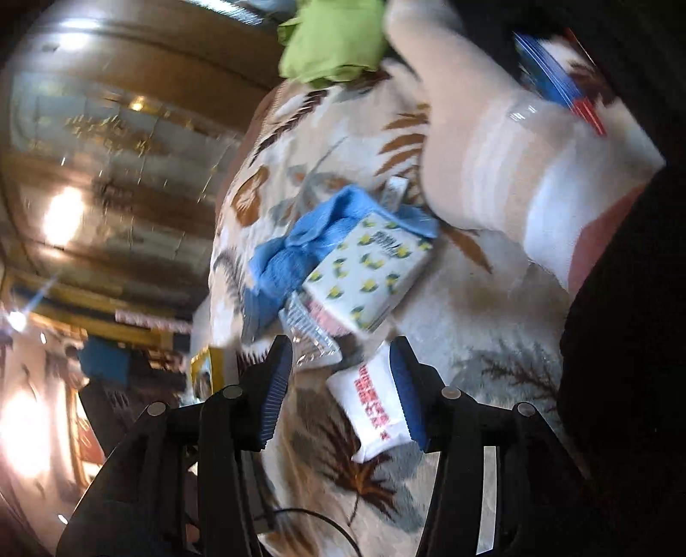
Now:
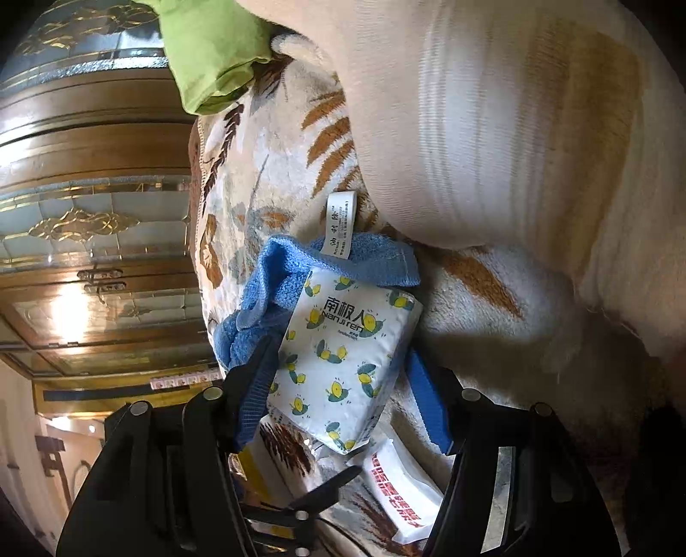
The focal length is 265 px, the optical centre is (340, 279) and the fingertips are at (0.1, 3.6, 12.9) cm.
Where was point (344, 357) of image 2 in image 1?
[380, 266]
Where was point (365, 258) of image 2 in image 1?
[407, 217]
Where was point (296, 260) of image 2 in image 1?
[357, 207]
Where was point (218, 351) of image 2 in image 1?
[251, 266]
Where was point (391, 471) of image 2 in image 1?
[377, 377]
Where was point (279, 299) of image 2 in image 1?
[329, 231]
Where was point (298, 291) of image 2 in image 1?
[348, 228]
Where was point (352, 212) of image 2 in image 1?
[403, 191]
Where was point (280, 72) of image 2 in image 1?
[375, 82]
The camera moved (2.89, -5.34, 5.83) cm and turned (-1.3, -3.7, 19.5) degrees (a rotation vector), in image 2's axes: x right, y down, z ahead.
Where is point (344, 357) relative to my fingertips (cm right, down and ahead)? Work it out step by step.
Match in image 1: (380, 266)
Lens distortion: small
Corrected for the turn = (380, 266) rotated by (1.3, 3.7, -19.5) degrees = (390, 244)
Parallax in y = 244 - 357 = -113 px
Pixels from centre = 244 - 279 = -35 px
Depth = (focal length · move down - pixels from centre · move ahead) / parallax = (265 · (-5.34) - (-35) · 5.83) / (-113) = (-1415.1 - (-204.05)) / (-113) = -1211.05 / (-113) = 10.7 cm
Right of the camera = (x - centre x) · depth / focal length = (344 - 340) · 10.7 / 265 = 0.2 cm
Down from the camera = (y - centre y) · depth / focal length = (357 - 279) · 10.7 / 265 = 3.1 cm
Offset = (right, down, depth) - fingertips = (0.2, 3.1, 10.7) - (0.1, 3.6, 12.9) = (0.1, -0.5, -2.2) cm
Would the fingertips close on that exact spot? yes
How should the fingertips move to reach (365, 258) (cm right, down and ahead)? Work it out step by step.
Match in image 1: (407, 217)
Lens distortion: too large to triangulate
Depth ≈ 11.3 cm
Right of the camera = (x - centre x) · depth / focal length = (365 - 340) · 11.3 / 265 = 1.1 cm
Down from the camera = (y - centre y) · depth / focal length = (258 - 279) · 11.3 / 265 = -0.9 cm
Offset = (right, down, depth) - fingertips = (1.1, -0.9, 11.3) - (0.1, 3.6, 12.9) = (1.0, -4.5, -1.6) cm
Would the fingertips close on that exact spot? no
